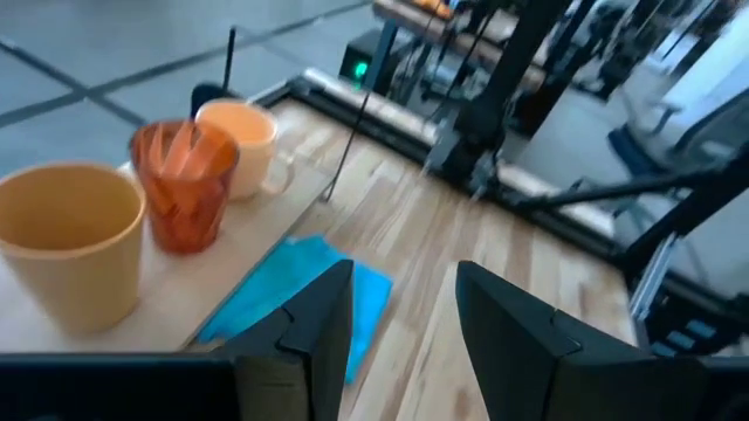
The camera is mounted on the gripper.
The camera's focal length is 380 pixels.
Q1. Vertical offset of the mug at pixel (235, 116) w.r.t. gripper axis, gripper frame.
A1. up by 1.1cm

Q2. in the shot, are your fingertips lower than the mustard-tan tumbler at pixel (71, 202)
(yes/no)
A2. yes

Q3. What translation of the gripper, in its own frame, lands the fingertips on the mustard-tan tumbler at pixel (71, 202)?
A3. left by 23.6cm, down by 3.2cm and forward by 16.6cm

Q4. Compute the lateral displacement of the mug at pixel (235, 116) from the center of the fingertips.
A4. left by 17.8cm

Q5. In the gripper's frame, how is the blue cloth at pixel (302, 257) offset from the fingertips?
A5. left by 10.3cm, down by 15.5cm and forward by 32.3cm

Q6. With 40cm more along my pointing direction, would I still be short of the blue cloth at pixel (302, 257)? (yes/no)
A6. no

